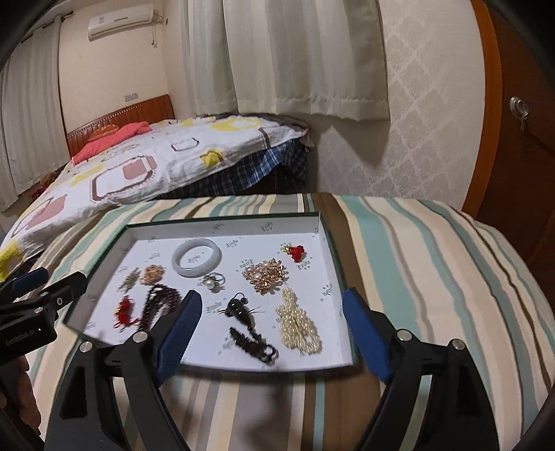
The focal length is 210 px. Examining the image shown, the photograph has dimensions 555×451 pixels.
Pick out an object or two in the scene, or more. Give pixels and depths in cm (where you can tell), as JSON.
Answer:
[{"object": "bed", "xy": [139, 167], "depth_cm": 63.6}, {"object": "small red charm", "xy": [295, 252], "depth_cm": 26.2}, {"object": "gold pearl brooch", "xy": [264, 275], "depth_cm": 23.9}, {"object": "pearl ring", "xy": [213, 281]}]

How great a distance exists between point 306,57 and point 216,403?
100.1cm

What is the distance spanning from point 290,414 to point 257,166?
2.689 ft

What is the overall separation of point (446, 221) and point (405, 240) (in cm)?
14.0

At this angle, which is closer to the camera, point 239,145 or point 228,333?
point 228,333

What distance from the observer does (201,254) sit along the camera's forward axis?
11.48 inches

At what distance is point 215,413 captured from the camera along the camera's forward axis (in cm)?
13.0

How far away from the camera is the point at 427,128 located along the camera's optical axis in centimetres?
48.4

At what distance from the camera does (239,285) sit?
24.4 cm

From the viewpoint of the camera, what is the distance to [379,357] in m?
0.068

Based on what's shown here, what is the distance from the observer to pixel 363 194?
0.837m

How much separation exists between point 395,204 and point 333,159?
1.807 feet

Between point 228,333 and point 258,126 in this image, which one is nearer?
point 228,333

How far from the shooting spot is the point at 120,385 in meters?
0.137

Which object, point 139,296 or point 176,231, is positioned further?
point 176,231

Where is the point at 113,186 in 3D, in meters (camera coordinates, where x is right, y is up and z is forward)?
(-0.528, 0.172, 0.553)

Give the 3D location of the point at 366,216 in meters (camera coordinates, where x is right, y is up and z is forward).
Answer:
(0.160, 0.035, 0.329)

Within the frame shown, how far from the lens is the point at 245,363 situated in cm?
16.8
